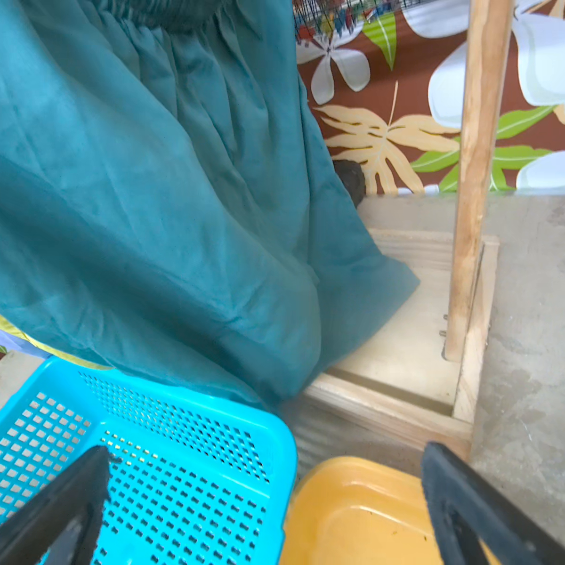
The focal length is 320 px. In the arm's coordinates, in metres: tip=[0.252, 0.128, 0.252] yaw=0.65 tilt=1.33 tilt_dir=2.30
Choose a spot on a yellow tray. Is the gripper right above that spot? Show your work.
Yellow tray: pixel (358, 512)
Spot straight below the gripper: below the picture
Offset right in the picture ≈ 0.006 m
Offset up in the picture ≈ 0.047 m
Picture right, in the arm's axes = (cos(yaw), sin(yaw)) = (cos(0.65), sin(0.65)) = (0.796, 0.605)
Picture up, in the arm's axes = (-sin(yaw), cos(yaw)) = (-0.605, 0.796)
Move = offset right × picture right + offset up × picture up = 0.006 × (0.796, 0.605) + 0.047 × (-0.605, 0.796) = (-0.024, 0.041) m
Target = tip + move = (0.252, 0.128) + (-0.024, 0.041) = (0.228, 0.169) m
Length of the move = √((-0.024)² + 0.041²) = 0.048 m
Lined up (within 0.02 m)? 0.048 ≥ 0.02, so no
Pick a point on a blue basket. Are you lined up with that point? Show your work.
Blue basket: pixel (201, 483)
Spot straight below the gripper: below the picture
Offset right in the picture ≈ -0.153 m
Offset up in the picture ≈ 0.086 m
Picture right, in the arm's axes = (cos(yaw), sin(yaw)) = (cos(0.65), sin(0.65)) = (0.796, 0.605)
Picture up, in the arm's axes = (-sin(yaw), cos(yaw)) = (-0.605, 0.796)
Move = offset right × picture right + offset up × picture up = -0.153 × (0.796, 0.605) + 0.086 × (-0.605, 0.796) = (-0.174, -0.024) m
Target = tip + move = (0.252, 0.128) + (-0.174, -0.024) = (0.078, 0.104) m
Length of the move = √((-0.174)² + (-0.024)²) = 0.176 m
Lined up (within 0.02 m)? 0.176 ≥ 0.02, so no
